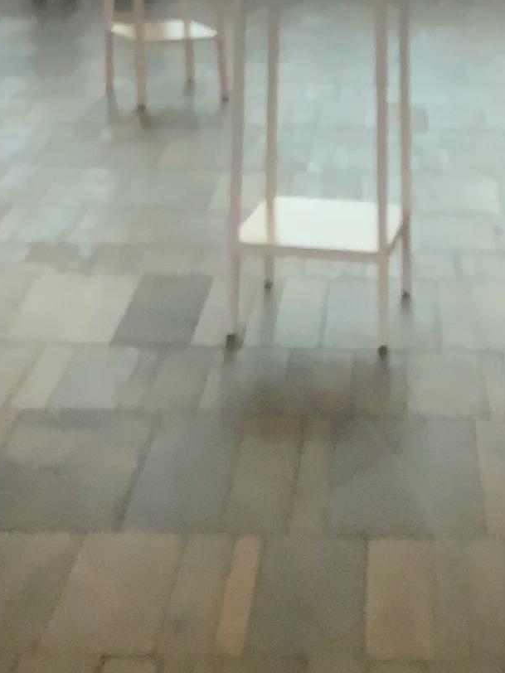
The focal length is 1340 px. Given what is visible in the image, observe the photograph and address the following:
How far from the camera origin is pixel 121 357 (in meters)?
3.82

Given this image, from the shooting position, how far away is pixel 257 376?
3.68 m

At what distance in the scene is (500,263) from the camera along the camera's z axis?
4475mm

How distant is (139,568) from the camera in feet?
9.21

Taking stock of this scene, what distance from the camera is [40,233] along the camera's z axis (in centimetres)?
486

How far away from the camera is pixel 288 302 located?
13.6 feet

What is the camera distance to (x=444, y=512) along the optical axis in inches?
118

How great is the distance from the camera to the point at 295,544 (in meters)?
2.88

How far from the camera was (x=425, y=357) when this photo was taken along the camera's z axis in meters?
3.78
